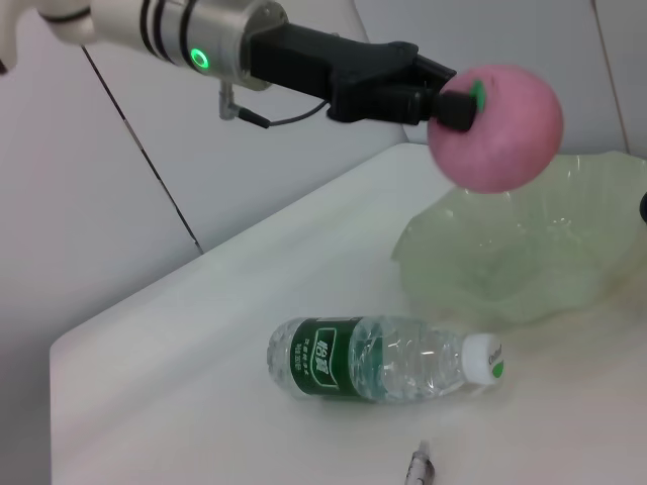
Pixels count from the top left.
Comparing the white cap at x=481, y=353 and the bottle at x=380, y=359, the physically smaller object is the white cap.
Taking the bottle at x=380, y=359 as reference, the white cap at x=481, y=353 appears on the right side in the photo.
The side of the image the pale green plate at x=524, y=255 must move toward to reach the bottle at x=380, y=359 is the left.
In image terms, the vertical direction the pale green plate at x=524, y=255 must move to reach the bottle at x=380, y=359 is down.
